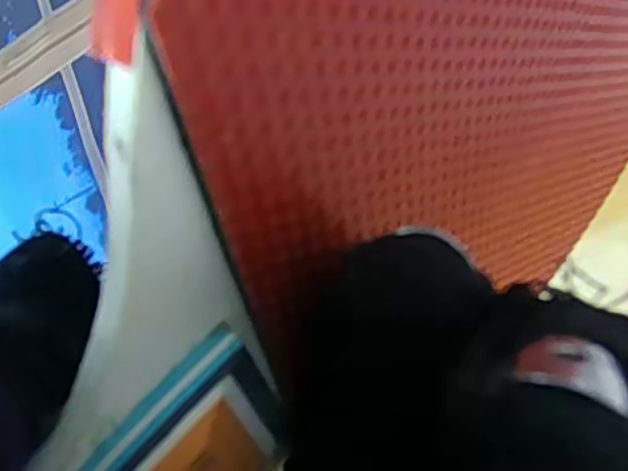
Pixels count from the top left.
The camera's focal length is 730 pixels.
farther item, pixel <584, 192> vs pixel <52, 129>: pixel <52, 129>
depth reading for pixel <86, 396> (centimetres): 7.0
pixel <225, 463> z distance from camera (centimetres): 8.3
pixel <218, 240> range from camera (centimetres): 7.9
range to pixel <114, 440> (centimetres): 7.2
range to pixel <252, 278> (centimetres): 8.4
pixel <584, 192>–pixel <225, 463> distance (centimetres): 11.7
